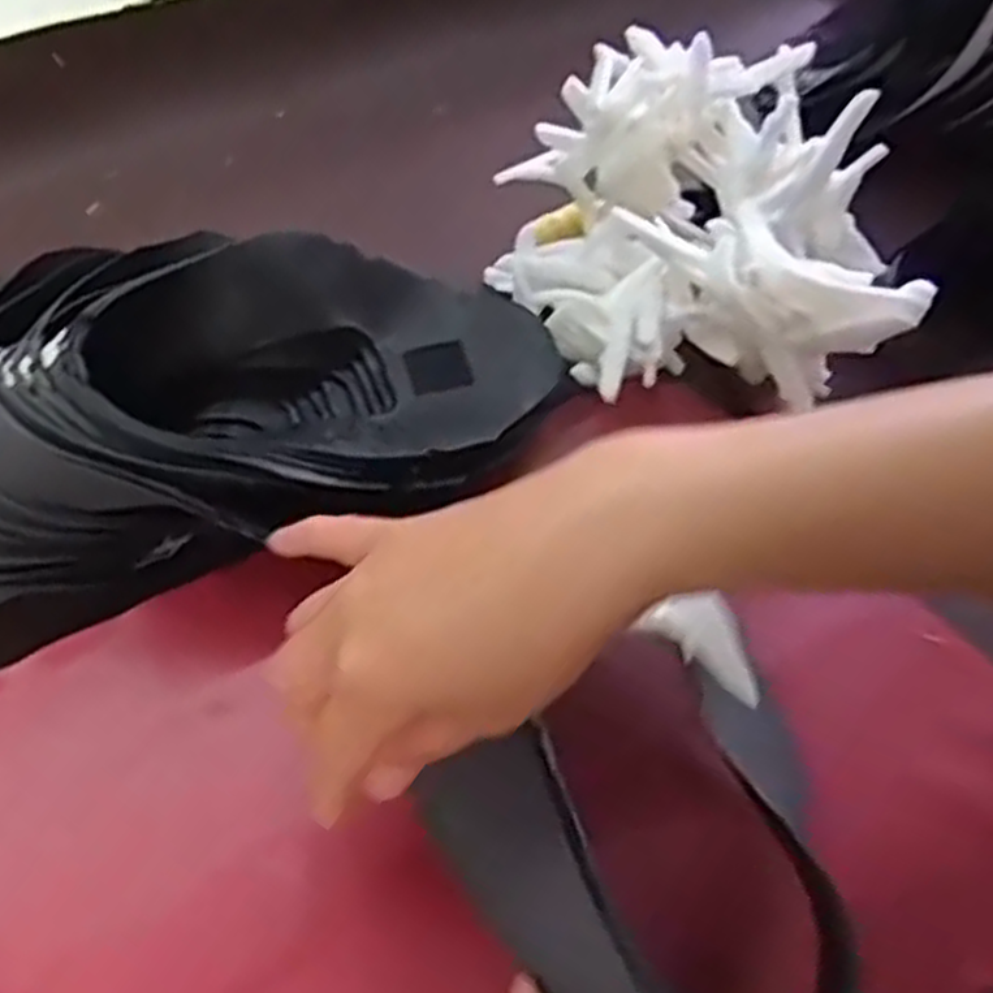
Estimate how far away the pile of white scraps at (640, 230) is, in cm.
51.7
